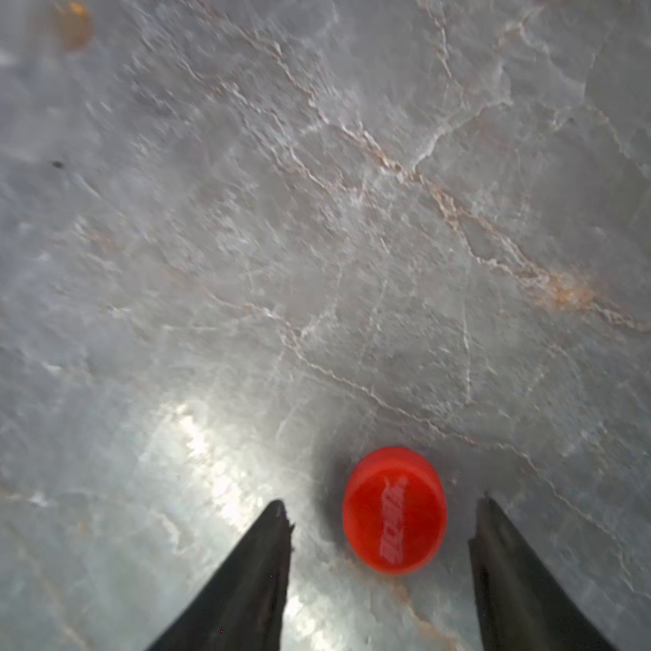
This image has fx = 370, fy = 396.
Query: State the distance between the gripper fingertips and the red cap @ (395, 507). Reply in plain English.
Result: The straight-line distance between the gripper tips and the red cap @ (395, 507) is 0.5 cm.
